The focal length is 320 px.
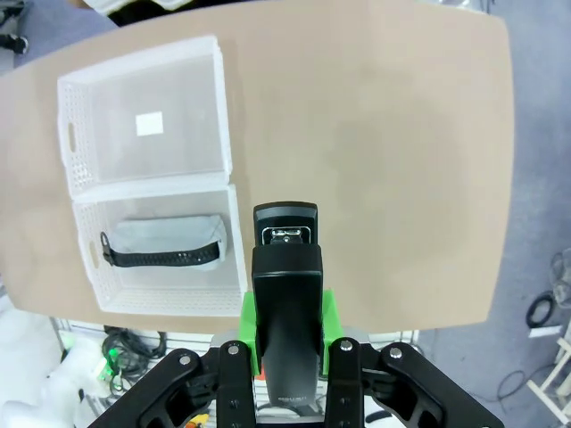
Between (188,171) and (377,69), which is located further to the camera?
(188,171)

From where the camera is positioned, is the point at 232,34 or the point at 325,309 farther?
the point at 232,34

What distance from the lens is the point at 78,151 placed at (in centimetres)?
46.5

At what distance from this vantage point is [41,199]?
536 mm

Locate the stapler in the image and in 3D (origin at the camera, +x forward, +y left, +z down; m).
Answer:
(285, 267), at (0.113, 0.001, 0.016)

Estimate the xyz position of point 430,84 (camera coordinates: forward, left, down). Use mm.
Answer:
(451, -226, -218)

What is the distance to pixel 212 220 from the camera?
1.701ft

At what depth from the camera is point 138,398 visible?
0.248 feet

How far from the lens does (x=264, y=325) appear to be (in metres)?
0.117

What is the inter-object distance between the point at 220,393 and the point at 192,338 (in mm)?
761

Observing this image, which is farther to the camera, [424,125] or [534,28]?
[534,28]

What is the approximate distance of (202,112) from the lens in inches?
18.93

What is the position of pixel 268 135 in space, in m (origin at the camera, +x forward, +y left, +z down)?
(0.492, 0.031, -0.133)

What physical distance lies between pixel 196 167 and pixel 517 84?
1.514 meters

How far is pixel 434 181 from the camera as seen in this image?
498 mm

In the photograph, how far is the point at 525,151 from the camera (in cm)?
126.3

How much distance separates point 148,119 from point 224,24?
19.9cm

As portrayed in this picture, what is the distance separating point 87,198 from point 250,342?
0.483m
